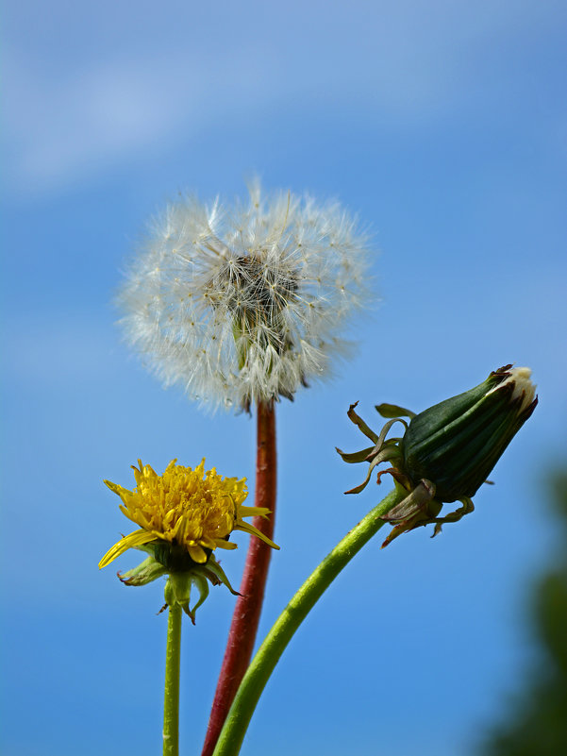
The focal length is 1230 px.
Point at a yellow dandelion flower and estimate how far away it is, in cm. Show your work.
Pixel: (185, 511)
Endpoints: (123, 511), (268, 511)
Size in the image = 268 - 123 = 145 px
Real size ~ 2.2 cm
Distance from the camera = focal length * real size / size in the image = 1230 * 2.2 / 145 = 18.7 cm
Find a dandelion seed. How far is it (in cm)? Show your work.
Pixel: (244, 294)
Endpoints: (127, 338), (367, 251)
Size in the image = sqrt((367 - 127)**2 + (338 - 251)**2) = 255 px
Real size ~ 5.1 cm
Distance from the camera = focal length * real size / size in the image = 1230 * 5.1 / 255 = 24.6 cm
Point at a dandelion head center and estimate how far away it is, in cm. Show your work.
Pixel: (255, 288)
Endpoints: (211, 285), (296, 291)
Size in the image = sqrt((296 - 211)**2 + (291 - 285)**2) = 85 px
Real size ~ 1.7 cm
Distance from the camera = focal length * real size / size in the image = 1230 * 1.7 / 85 = 24.6 cm
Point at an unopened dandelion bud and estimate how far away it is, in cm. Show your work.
Pixel: (444, 448)
Endpoints: (346, 492), (531, 382)
Size in the image = sqrt((531 - 346)**2 + (492 - 382)**2) = 215 px
Real size ~ 3.3 cm
Distance from the camera = focal length * real size / size in the image = 1230 * 3.3 / 215 = 18.9 cm
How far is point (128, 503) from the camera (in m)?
0.190
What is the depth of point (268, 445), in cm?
21.7
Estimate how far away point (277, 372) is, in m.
0.231
